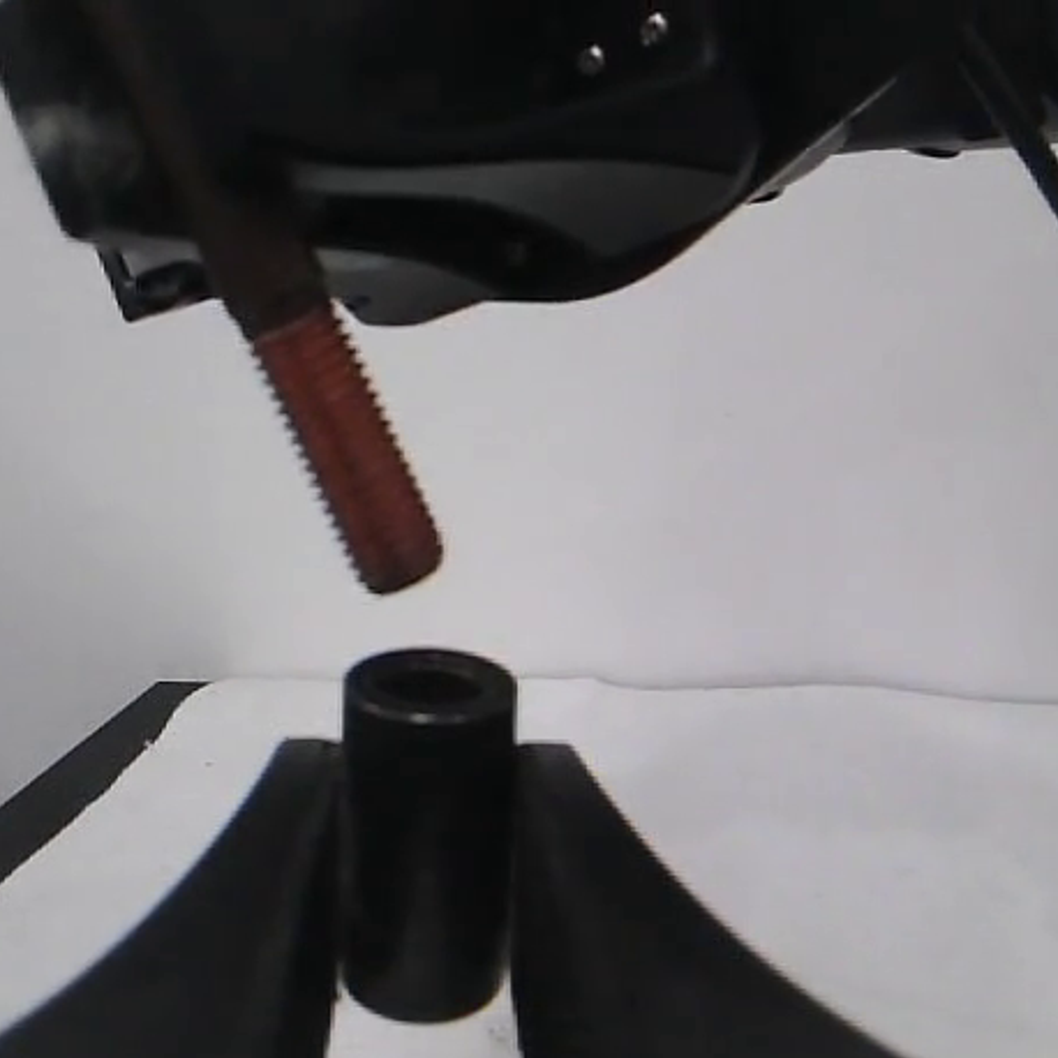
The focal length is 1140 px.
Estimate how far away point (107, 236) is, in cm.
10.1
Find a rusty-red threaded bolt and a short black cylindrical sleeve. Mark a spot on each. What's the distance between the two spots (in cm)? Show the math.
Rusty-red threaded bolt: at (347, 463), depth ≈ 10.3 cm
Short black cylindrical sleeve: at (428, 809), depth ≈ 10.6 cm
Difference across the image ≈ 3.3 cm
Depth difference = 10.6 − 10.3 = 0.3 cm
Distance = √(difference across the image² + depth difference²) = √(3.3² + 0.3²) = 3.3 cm
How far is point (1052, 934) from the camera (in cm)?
48.2
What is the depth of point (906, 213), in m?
0.571
